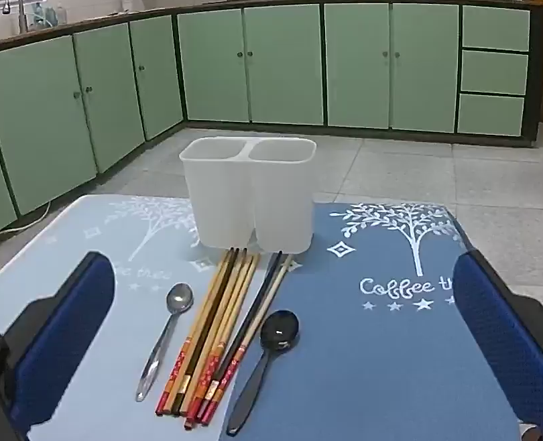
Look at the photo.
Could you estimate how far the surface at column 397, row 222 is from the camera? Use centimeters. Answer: 52.6 cm
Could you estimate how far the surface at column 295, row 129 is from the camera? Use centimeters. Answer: 236.2 cm
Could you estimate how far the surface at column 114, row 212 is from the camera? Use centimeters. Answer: 60.4 cm
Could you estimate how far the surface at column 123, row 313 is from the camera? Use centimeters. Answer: 41.3 cm
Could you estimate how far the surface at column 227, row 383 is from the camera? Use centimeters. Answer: 33.2 cm
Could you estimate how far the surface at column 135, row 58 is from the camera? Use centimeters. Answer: 201.1 cm
